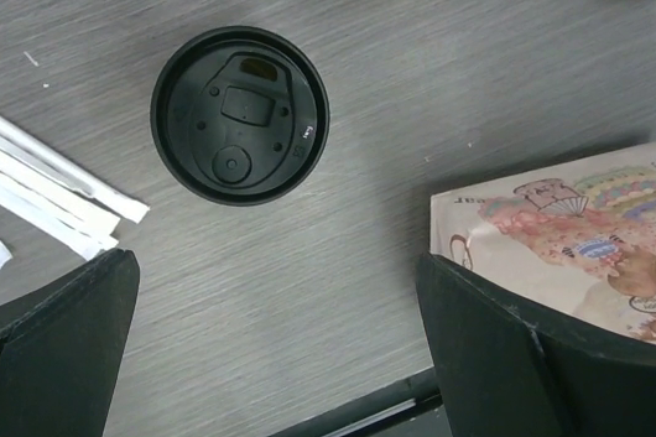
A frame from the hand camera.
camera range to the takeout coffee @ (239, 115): 23.3 cm.
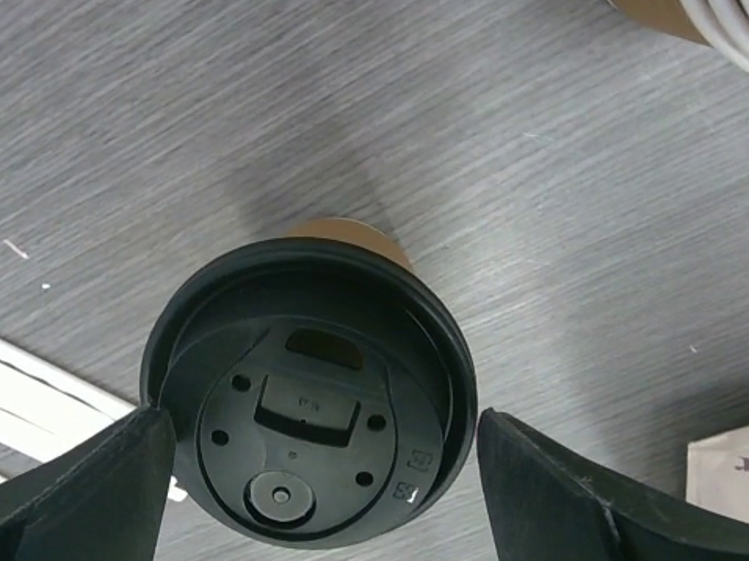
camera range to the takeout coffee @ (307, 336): 14.1 cm.
